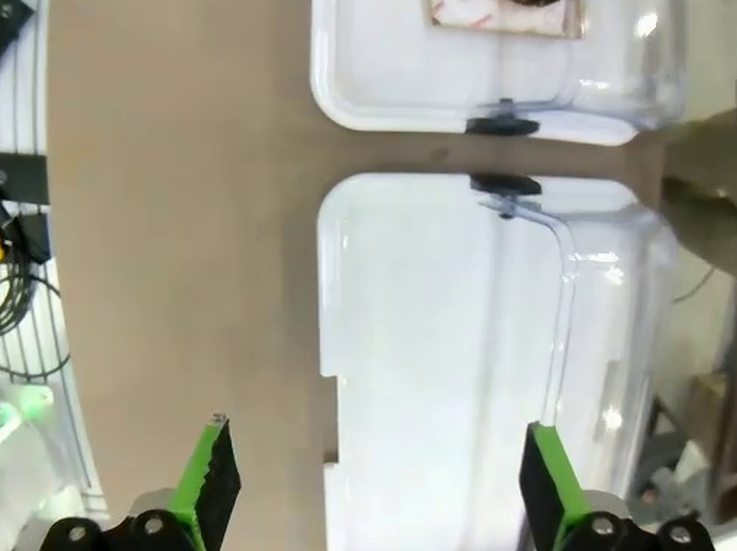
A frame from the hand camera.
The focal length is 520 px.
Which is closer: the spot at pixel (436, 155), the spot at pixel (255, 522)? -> the spot at pixel (436, 155)
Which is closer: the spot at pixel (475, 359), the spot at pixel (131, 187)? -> the spot at pixel (131, 187)
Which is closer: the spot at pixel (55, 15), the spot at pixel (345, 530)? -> the spot at pixel (55, 15)
